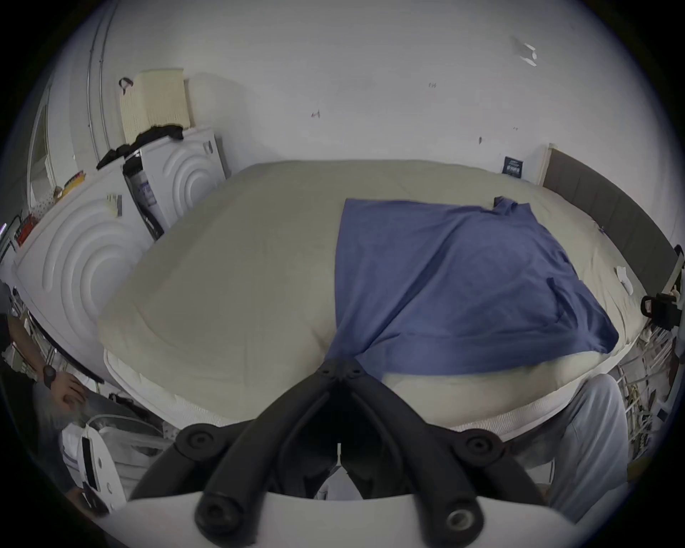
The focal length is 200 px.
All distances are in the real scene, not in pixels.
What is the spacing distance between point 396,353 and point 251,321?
207 millimetres

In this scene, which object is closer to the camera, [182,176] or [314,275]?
[314,275]

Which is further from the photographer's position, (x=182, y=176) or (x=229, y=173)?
(x=229, y=173)

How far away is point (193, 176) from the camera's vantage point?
742mm

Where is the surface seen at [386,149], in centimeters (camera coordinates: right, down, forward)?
(24.7, -72.0, 100.1)

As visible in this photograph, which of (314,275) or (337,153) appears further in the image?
(337,153)

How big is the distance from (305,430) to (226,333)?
0.253 m

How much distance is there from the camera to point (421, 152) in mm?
986

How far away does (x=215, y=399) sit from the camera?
0.190 metres

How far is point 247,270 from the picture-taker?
35.5 cm

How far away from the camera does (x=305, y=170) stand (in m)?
0.805

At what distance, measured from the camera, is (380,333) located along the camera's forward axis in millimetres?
251

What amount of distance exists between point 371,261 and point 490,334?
0.226 meters

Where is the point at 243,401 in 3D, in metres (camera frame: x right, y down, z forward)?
(-0.119, 0.152, 0.192)

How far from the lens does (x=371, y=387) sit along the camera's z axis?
0.078 metres

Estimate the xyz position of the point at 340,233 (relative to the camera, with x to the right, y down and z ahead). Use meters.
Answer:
(-0.005, -0.086, 0.417)

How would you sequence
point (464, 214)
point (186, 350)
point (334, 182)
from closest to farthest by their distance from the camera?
point (186, 350) → point (464, 214) → point (334, 182)

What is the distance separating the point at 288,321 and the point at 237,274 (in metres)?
0.156

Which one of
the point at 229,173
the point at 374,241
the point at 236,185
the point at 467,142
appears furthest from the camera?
the point at 229,173

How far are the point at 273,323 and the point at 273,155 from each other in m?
1.163

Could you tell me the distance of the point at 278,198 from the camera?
58.3 centimetres

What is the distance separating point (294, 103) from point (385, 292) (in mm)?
1158

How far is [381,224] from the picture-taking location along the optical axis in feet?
1.437
